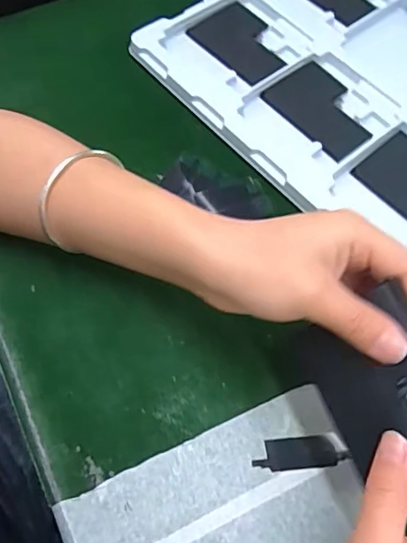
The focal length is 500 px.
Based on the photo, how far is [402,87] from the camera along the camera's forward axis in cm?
45.1

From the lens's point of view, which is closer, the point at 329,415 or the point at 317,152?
the point at 329,415

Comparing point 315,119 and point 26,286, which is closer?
point 26,286

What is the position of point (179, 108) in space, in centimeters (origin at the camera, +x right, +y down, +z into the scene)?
(-2.2, -14.0, 43.1)

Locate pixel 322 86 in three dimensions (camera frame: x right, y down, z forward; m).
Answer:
(0.103, -0.164, 0.452)

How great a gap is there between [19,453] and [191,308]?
27.9 cm

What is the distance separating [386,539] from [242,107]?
1.057 ft

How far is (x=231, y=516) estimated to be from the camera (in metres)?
0.294

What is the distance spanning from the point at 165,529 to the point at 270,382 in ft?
0.360

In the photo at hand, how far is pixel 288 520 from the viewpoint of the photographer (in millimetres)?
298

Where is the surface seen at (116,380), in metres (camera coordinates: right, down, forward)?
(-0.057, 0.070, 0.317)

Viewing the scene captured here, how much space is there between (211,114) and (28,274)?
196 mm

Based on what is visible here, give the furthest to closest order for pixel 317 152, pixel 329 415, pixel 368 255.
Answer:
pixel 317 152 > pixel 329 415 > pixel 368 255

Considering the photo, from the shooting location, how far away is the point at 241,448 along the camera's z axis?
12.29 inches

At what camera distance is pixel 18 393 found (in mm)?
309

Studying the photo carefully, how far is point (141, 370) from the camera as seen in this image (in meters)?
0.321

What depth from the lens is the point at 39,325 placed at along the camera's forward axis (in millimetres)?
326

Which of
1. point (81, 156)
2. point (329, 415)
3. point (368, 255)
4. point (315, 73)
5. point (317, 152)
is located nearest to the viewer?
point (368, 255)

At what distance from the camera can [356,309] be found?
0.235 m

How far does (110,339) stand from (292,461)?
5.38 inches

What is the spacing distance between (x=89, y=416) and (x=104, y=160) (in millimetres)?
158

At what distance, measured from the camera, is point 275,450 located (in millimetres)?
314
